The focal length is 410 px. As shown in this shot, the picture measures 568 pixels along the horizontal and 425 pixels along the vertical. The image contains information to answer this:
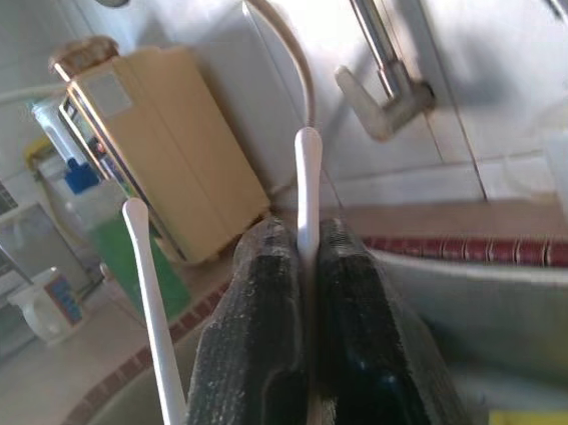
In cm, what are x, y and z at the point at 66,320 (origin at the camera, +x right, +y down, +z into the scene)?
(-31.8, 15.8, 58.1)

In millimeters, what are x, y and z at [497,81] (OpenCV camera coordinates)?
(165, -102, 314)

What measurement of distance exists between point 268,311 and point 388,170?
40.1 cm

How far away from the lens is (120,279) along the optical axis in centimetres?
46.2

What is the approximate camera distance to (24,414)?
428 millimetres

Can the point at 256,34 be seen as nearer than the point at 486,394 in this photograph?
No

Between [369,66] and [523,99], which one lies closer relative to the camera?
[523,99]

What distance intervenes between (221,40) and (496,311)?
44.2cm

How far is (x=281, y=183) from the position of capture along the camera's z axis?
1.944 feet

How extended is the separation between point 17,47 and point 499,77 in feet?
3.40

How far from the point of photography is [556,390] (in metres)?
0.31

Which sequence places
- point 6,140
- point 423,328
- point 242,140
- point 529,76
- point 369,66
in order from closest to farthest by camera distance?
point 423,328
point 529,76
point 369,66
point 242,140
point 6,140

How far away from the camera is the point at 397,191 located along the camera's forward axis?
44.7 centimetres

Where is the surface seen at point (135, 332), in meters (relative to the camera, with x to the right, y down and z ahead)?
(-0.179, 0.146, 0.483)

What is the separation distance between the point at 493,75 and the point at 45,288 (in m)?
0.61

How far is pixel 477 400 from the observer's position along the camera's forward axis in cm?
36.4

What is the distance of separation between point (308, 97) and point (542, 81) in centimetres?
20.4

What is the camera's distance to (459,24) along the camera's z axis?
1.024 ft

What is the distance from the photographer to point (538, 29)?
27.7 cm

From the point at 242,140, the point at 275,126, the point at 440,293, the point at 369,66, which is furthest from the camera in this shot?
the point at 242,140

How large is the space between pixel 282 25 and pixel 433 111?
15.4 cm

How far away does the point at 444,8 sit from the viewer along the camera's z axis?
31.3 centimetres

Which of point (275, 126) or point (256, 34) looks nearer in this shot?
point (256, 34)
